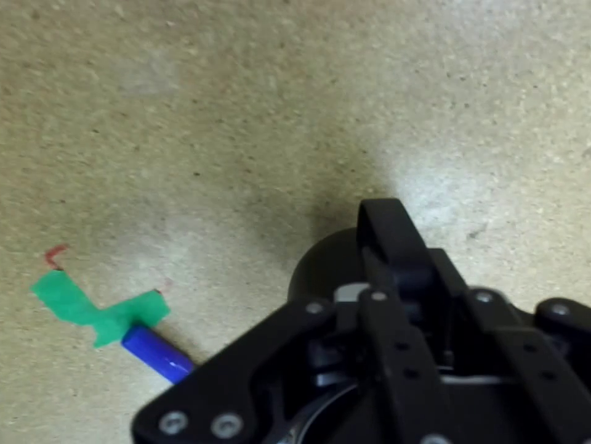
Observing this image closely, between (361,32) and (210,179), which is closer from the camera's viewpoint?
(361,32)

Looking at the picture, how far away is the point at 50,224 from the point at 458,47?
0.748ft

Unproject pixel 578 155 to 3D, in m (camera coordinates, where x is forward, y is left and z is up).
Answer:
(0.234, -0.153, 0.036)

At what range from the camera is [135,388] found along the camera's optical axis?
31.8 cm

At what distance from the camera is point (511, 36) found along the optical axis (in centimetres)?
20.3

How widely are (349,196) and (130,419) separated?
232 mm

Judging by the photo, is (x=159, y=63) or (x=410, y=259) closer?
(x=410, y=259)

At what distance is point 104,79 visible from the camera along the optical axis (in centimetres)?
21.5

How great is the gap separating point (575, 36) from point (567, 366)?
0.590 feet

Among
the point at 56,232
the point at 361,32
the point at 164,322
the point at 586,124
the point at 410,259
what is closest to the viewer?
the point at 410,259

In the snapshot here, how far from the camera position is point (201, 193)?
24.4cm

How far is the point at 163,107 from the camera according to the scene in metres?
0.221

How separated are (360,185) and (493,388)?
0.160 metres

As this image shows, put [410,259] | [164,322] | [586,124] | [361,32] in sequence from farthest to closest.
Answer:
[164,322], [586,124], [361,32], [410,259]

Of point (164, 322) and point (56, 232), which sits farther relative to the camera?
point (164, 322)

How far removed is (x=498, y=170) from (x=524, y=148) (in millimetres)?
17

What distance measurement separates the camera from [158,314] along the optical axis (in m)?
0.285

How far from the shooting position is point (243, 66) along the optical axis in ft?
0.692

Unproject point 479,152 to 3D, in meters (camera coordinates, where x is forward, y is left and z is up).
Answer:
(0.233, -0.098, 0.037)

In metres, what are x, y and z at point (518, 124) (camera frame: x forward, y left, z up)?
(0.225, -0.115, 0.050)

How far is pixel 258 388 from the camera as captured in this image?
94 millimetres

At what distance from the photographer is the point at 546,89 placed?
0.216m

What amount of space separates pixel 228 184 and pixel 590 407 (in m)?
0.195
